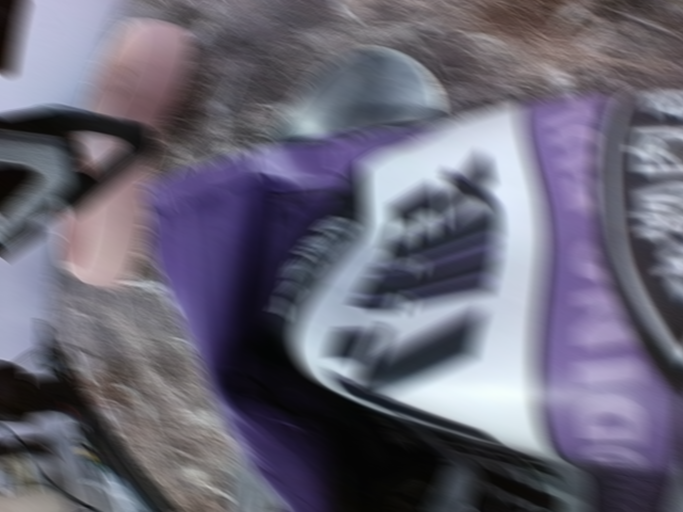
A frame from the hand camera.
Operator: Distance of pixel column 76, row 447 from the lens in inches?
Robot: 17.3 in.
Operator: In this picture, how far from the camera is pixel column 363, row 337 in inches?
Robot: 2.9 in.
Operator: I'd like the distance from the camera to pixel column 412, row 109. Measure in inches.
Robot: 6.5 in.
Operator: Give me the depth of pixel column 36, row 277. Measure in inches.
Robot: 21.7 in.
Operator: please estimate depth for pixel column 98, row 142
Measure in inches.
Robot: 11.7 in.
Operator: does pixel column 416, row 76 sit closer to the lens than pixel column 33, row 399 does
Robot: Yes.
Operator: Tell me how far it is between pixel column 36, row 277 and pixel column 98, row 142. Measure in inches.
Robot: 17.8 in.
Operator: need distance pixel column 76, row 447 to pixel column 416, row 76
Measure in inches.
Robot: 26.4 in.
